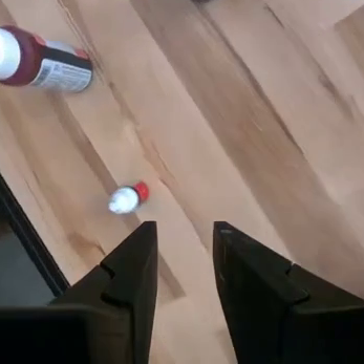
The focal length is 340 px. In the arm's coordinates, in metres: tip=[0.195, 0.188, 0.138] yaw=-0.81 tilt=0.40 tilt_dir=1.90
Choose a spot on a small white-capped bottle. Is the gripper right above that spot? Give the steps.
Small white-capped bottle: at (127, 199)
Going straight down, the gripper lands at: (245, 165)
Offset right in the image ≈ -0.074 m
Offset up in the image ≈ -0.022 m
Image right, in the arm's axes = (cos(yaw), sin(yaw)) = (cos(-0.81), sin(-0.81)) = (0.689, -0.724)
Image up, in the arm's axes = (-sin(yaw), cos(yaw)) = (0.724, 0.689)
Move = offset right * image right + offset up * image up = -0.074 * (0.689, -0.724) + (-0.022) * (0.724, 0.689) = (-0.067, 0.038) m
Goal = tip + move = (0.195, 0.188) + (-0.067, 0.038) = (0.128, 0.226) m
Distance to move = sqrt((-0.067)^2 + 0.038^2) = 0.077 m
Lined up (within 0.02 m)? 0.077 >= 0.02, so no
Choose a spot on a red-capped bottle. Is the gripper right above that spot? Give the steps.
Red-capped bottle: at (19, 59)
Going straight down, the gripper lands at: (245, 165)
Offset right in the image ≈ -0.116 m
Offset up in the image ≈ 0.067 m
Image right, in the arm's axes = (cos(yaw), sin(yaw)) = (cos(-0.81), sin(-0.81)) = (0.689, -0.724)
Image up, in the arm's axes = (-sin(yaw), cos(yaw)) = (0.724, 0.689)
Move = offset right * image right + offset up * image up = -0.116 * (0.689, -0.724) + 0.067 * (0.724, 0.689) = (-0.031, 0.130) m
Goal = tip + move = (0.195, 0.188) + (-0.031, 0.130) = (0.164, 0.318) m
Distance to move = sqrt((-0.031)^2 + 0.130^2) = 0.134 m
Lined up (within 0.02 m)? 0.134 >= 0.02, so no
